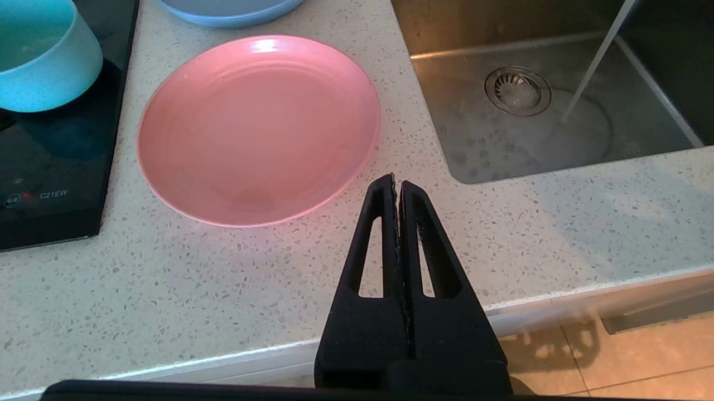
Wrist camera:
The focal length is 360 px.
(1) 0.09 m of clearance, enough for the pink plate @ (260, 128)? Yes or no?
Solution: no
